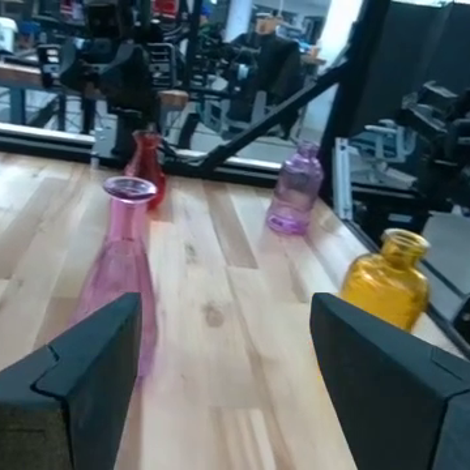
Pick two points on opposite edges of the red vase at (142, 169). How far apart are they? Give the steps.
True span ≈ 5.0 cm
Edge pixels: (124, 172), (159, 168)
Span in pixels = √((159 − 124)² + (172 − 168)²) = 35 px
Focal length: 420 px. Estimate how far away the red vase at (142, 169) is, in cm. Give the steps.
Distance from the camera = focal length × true span / span in pixels = 420 × 5.0 / 35 = 60.0 cm
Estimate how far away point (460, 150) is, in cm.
79.5
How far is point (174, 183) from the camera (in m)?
0.73
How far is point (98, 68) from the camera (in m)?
0.54
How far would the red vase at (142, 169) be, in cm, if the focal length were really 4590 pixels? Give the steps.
Distance from the camera = focal length × true span / span in pixels = 4590 × 5.0 / 35 = 655.7 cm
